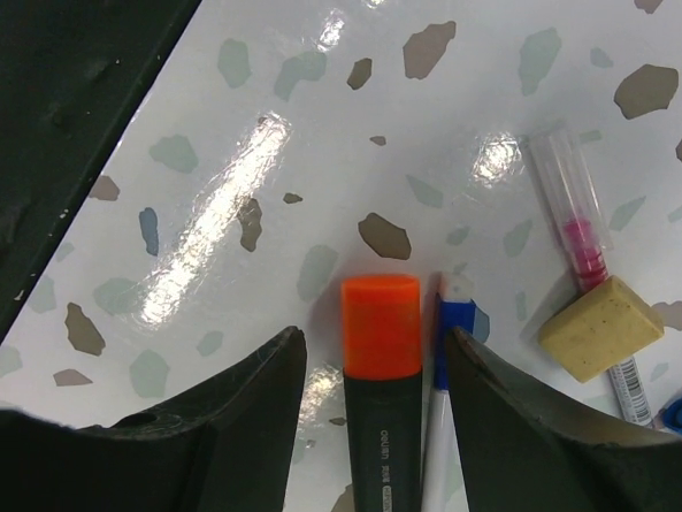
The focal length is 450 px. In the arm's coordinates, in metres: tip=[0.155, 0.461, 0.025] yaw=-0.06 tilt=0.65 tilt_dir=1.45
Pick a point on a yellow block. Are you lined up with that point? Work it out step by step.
Yellow block: at (610, 322)
Where the gripper would land if lowered straight down: (372, 335)
Gap right in the picture ≈ 0.075 m
Gap up in the picture ≈ 0.007 m
Picture right, in the arm's axes = (cos(yaw), sin(yaw)) = (cos(-0.06), sin(-0.06)) = (0.998, -0.060)
Picture up, in the arm's axes = (-sin(yaw), cos(yaw)) = (0.060, 0.998)
Move = gap right × picture right + gap up × picture up = 0.075 × (0.998, -0.060) + 0.007 × (0.060, 0.998) = (0.075, 0.002) m
Goal = tip + move = (0.155, 0.461) + (0.075, 0.002) = (0.230, 0.463) m
Distance to move = √(0.075² + 0.002²) = 0.075 m
Lined up (within 0.02 m)? 0.075 ≥ 0.02, so no
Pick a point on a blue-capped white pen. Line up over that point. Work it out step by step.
Blue-capped white pen: at (456, 307)
Where the gripper would land if lowered straight down: (372, 335)
Gap right in the picture ≈ 0.029 m
Gap up in the picture ≈ 0.009 m
Picture right, in the arm's axes = (cos(yaw), sin(yaw)) = (cos(-0.06), sin(-0.06)) = (0.998, -0.060)
Picture up, in the arm's axes = (-sin(yaw), cos(yaw)) = (0.060, 0.998)
Move = gap right × picture right + gap up × picture up = 0.029 × (0.998, -0.060) + 0.009 × (0.060, 0.998) = (0.029, 0.007) m
Goal = tip + move = (0.155, 0.461) + (0.029, 0.007) = (0.184, 0.468) m
Distance to move = √(0.029² + 0.007²) = 0.030 m
Lined up already (within 0.02 m)? 0.030 ≥ 0.02, so no
